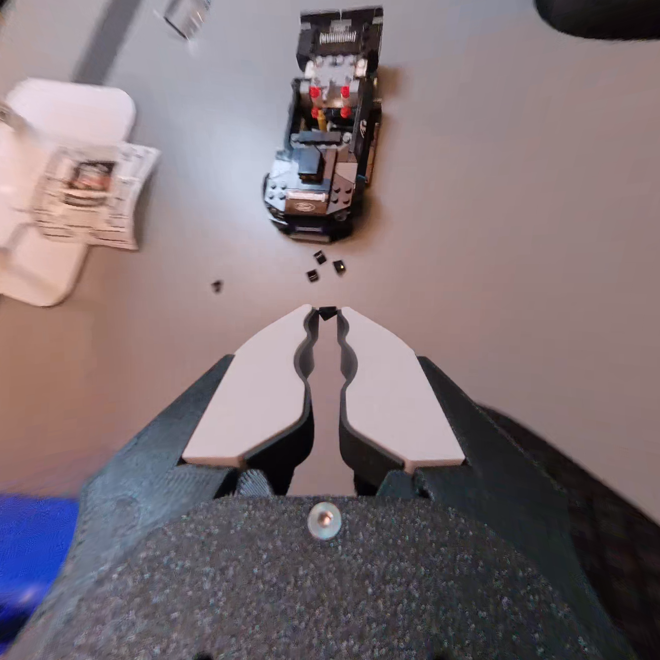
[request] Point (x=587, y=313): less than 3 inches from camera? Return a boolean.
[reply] False
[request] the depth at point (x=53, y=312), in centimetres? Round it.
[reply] About 26 centimetres.
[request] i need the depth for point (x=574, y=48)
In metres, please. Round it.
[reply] About 0.20 metres.
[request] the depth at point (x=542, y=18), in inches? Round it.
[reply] About 8 inches.
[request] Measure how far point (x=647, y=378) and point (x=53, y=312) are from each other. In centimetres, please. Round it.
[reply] About 47 centimetres.
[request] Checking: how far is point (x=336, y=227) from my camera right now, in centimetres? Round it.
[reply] About 21 centimetres.
